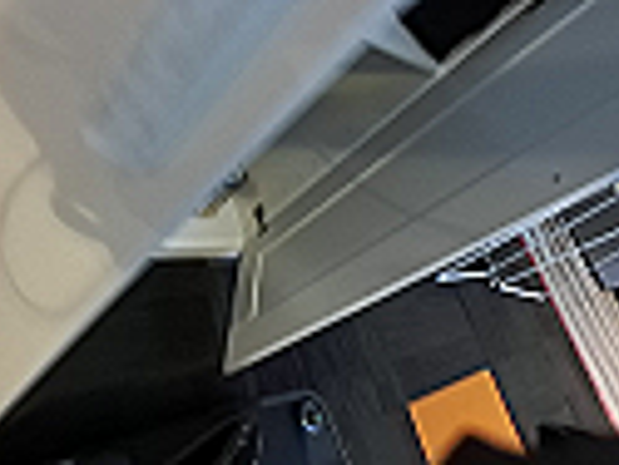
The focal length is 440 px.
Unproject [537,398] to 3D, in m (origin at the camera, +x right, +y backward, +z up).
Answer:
(1.077, -2.051, -0.785)

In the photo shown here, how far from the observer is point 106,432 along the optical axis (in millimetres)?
923

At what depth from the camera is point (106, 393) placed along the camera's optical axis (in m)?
0.963

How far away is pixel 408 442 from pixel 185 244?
0.961 metres

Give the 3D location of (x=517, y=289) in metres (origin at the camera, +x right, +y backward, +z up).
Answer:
(1.156, -2.435, -0.317)

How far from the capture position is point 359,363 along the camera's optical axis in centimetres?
146.5

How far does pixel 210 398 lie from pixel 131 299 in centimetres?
31.5

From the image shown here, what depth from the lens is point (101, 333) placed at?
1.015 meters

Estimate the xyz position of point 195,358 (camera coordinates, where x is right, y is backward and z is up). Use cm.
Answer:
(-29.0, -112.9, -32.3)

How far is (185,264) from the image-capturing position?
1245 millimetres

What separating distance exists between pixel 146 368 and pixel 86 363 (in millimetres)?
131

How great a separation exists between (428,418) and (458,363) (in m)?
0.351

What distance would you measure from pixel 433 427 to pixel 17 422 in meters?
1.244

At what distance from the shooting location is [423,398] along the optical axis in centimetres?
156.9

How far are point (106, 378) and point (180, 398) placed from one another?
17.8 cm

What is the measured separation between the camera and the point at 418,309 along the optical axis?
180.9 cm

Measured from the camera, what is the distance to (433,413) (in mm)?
1557

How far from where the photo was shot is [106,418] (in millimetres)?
939
